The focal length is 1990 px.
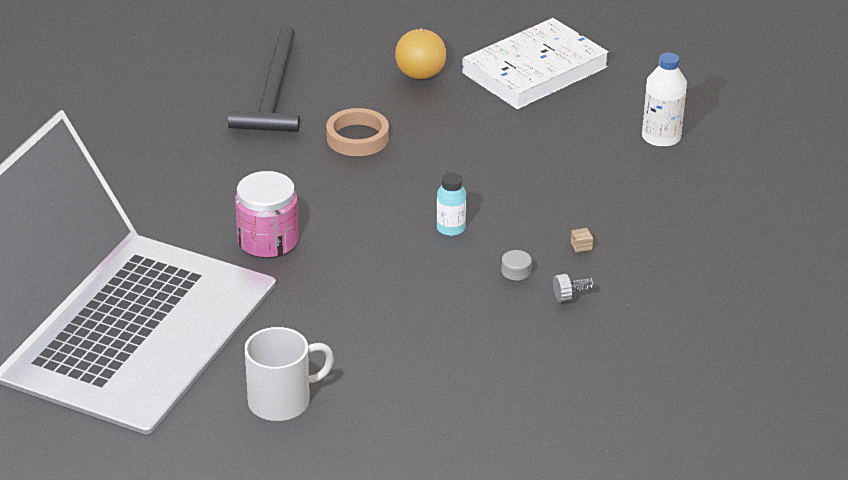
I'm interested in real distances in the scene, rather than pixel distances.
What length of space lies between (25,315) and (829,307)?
1.115 meters

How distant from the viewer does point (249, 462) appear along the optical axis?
2.539 metres

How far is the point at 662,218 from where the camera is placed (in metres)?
2.958

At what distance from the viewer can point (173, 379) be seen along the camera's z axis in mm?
2645

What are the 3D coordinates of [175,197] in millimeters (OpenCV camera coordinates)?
(-373, -64, 2986)

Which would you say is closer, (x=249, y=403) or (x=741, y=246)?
(x=249, y=403)

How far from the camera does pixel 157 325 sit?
8.964 ft

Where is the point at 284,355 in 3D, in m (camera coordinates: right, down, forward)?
(-0.185, 0.153, 2.635)

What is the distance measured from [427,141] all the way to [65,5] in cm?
73.9

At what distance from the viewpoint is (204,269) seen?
2.831 m

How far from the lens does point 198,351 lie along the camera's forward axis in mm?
2691

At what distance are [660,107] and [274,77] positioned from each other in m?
0.623

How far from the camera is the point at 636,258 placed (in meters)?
2.881

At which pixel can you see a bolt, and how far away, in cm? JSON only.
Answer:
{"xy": [569, 287], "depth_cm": 277.8}

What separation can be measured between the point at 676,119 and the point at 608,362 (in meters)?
0.538

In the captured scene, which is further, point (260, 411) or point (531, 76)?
point (531, 76)

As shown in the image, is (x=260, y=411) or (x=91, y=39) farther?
(x=91, y=39)

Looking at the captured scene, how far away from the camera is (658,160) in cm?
307.6

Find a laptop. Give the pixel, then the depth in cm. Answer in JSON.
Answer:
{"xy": [103, 292], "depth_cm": 278.8}
